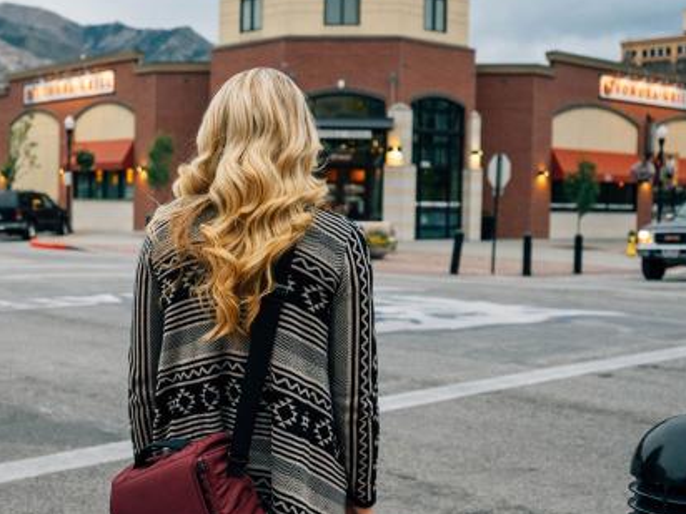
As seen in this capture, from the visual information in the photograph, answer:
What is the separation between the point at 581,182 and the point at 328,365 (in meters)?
44.2

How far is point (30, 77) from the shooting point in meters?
56.1

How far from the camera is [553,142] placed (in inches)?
1927

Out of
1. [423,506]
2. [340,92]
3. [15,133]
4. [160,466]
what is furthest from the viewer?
[15,133]

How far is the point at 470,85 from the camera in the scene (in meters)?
45.9

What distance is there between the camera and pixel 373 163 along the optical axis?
43.9m

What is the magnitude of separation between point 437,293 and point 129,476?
52.1 feet

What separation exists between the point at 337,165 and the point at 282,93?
137ft

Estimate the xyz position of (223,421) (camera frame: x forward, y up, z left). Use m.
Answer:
(2.86, -0.40, 0.29)

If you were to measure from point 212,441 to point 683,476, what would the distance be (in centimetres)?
104

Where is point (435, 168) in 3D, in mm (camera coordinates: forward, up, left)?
(45177, 3289, -3430)

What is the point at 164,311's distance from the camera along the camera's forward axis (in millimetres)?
2949

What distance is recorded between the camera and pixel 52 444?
7.39 m

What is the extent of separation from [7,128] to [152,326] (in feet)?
189

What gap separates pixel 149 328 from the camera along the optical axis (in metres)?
2.98

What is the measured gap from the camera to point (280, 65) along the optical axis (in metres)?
43.5

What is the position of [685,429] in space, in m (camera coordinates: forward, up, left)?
(2.33, -0.33, -0.65)

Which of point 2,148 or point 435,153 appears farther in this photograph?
point 2,148

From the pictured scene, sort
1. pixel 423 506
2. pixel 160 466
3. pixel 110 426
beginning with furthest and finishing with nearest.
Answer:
pixel 110 426 > pixel 423 506 > pixel 160 466

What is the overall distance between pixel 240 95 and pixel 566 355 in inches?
372

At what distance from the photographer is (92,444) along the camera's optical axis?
24.3ft

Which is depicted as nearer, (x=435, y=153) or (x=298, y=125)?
(x=298, y=125)

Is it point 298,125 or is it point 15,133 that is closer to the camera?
point 298,125
